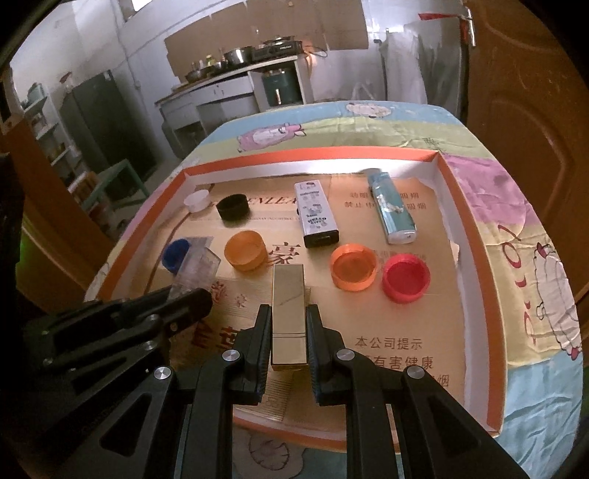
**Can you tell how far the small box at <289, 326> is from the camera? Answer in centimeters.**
About 10.7 cm from the camera.

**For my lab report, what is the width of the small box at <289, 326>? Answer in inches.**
0.6 in or so.

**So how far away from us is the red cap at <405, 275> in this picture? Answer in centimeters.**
That's 12.6 cm.

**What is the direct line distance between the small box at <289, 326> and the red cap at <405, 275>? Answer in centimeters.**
Just about 7.7 cm.

